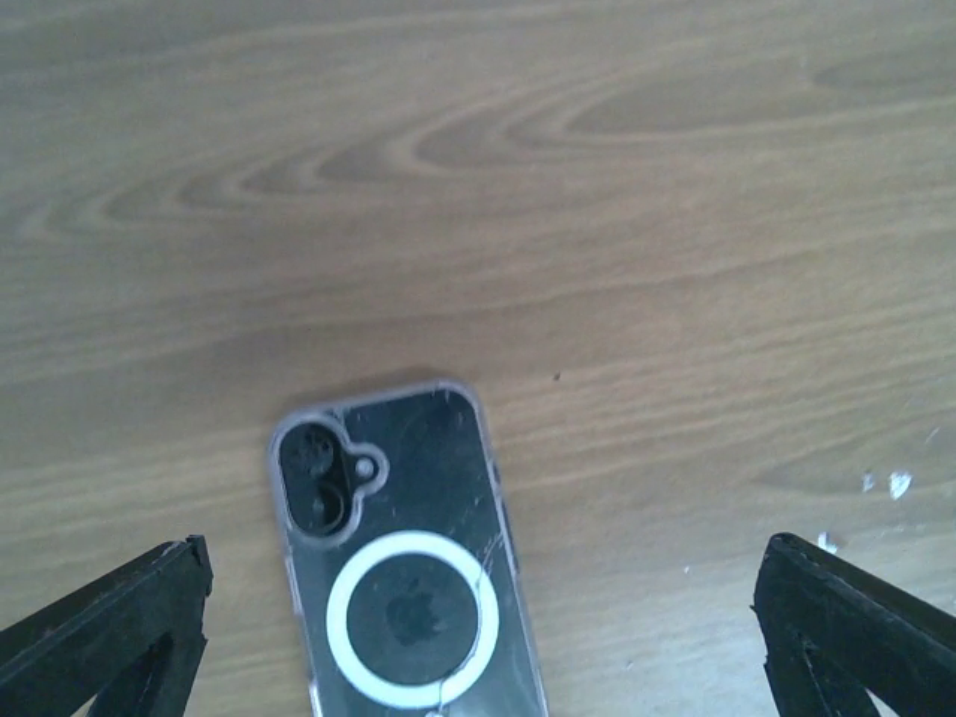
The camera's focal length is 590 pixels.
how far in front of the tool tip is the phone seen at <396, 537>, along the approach 0.081 m
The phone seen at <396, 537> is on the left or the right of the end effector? left
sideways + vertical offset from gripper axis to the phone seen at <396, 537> 0.027 m to the left; 0.065 m down
